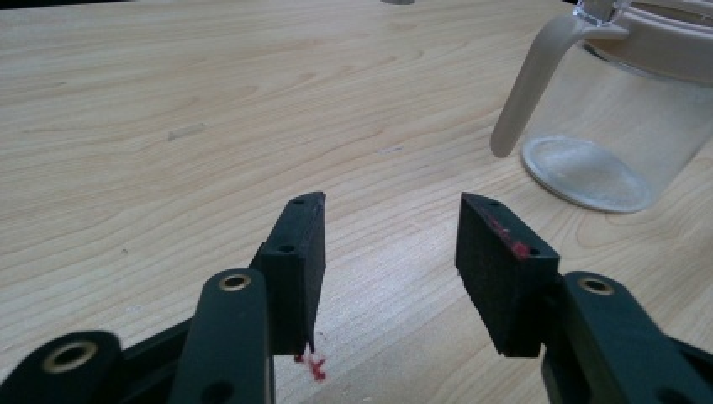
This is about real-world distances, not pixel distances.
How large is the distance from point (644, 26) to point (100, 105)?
0.978 ft

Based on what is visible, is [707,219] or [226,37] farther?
[226,37]

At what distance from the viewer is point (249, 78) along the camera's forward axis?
0.281m

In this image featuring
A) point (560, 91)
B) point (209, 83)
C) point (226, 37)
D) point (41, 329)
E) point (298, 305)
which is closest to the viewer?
point (298, 305)

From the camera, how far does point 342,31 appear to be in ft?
1.218

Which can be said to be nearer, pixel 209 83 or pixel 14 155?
pixel 14 155

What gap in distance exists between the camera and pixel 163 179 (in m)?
0.192

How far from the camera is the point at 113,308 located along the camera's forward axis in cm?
13.8

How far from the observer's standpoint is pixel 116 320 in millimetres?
134

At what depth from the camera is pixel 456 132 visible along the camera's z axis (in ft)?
0.811

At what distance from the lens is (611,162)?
18.2 centimetres

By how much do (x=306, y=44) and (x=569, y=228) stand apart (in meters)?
0.268

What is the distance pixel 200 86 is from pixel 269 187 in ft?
0.408

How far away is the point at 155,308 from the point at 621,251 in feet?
0.697

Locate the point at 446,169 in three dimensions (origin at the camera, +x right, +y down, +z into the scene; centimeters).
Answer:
(5.3, -2.0, 21.7)

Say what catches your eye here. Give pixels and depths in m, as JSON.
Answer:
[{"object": "jar", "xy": [623, 118], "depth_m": 0.170}]

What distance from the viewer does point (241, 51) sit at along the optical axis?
1.034 feet

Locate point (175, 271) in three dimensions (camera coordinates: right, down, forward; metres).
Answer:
(-0.075, 0.029, 0.151)
